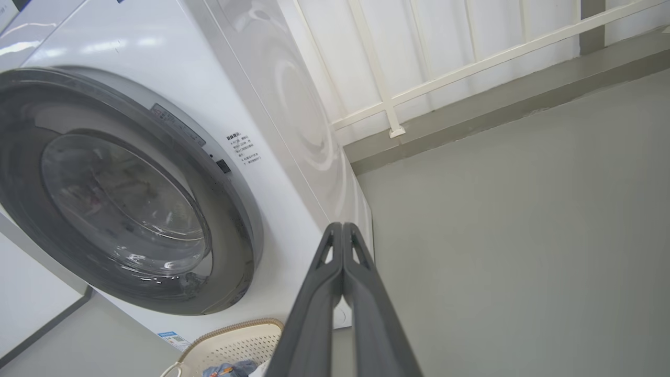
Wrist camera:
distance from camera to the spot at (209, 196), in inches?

14.0 inches

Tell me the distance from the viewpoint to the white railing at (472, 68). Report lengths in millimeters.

1009 millimeters

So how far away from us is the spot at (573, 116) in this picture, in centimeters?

86.0 centimeters

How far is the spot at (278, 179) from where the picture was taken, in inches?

14.9 inches

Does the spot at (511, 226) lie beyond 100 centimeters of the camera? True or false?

False

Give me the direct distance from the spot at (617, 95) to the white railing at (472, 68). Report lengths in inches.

18.9 inches

